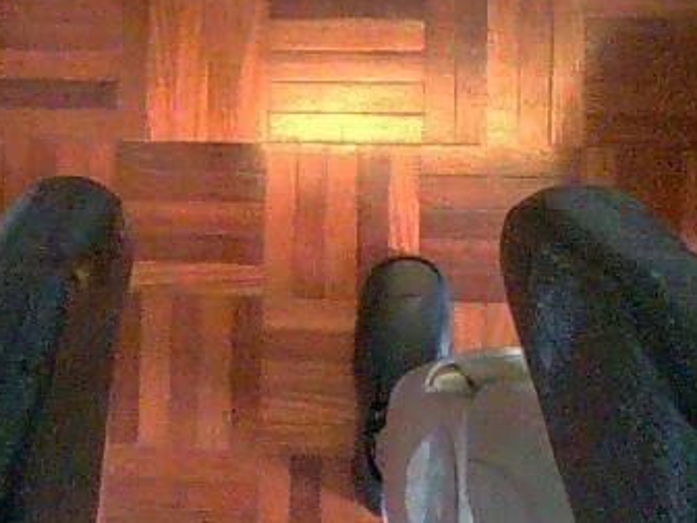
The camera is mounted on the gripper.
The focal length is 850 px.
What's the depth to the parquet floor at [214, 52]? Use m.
0.655 meters.
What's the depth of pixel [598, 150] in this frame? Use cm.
Depth: 66.4 centimeters.
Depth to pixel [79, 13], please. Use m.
Roughly 0.652 meters from the viewpoint.
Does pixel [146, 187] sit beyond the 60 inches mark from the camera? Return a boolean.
false
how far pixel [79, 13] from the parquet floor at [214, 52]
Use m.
About 0.117 meters.
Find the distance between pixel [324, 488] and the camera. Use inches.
Close to 26.7 inches.
